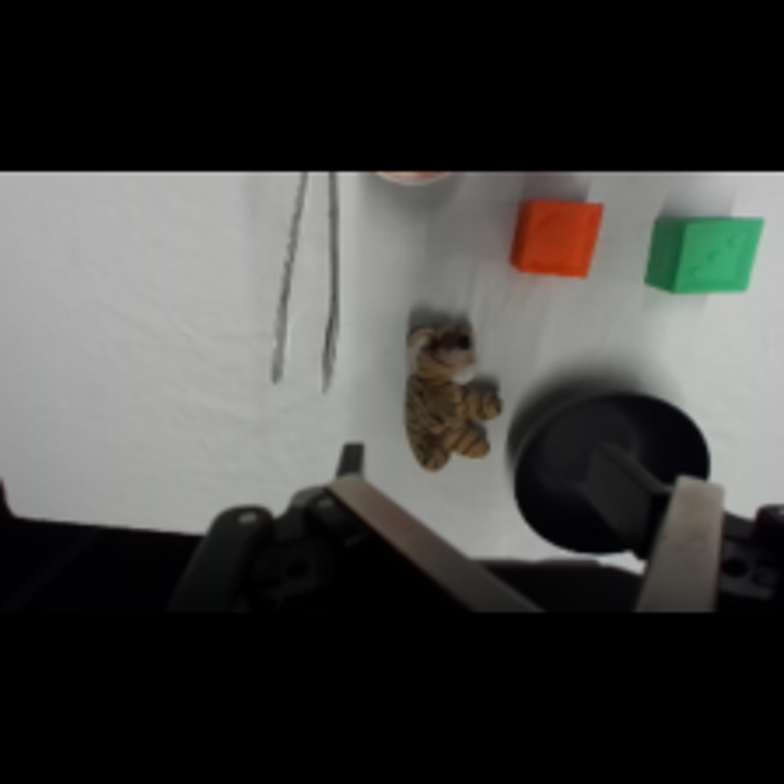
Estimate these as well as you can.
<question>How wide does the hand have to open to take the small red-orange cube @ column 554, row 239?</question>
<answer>approx. 0.059 m</answer>
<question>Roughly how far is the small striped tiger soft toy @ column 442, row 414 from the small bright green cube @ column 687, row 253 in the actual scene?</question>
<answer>approx. 0.226 m</answer>
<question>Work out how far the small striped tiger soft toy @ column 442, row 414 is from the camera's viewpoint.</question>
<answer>approx. 0.366 m</answer>
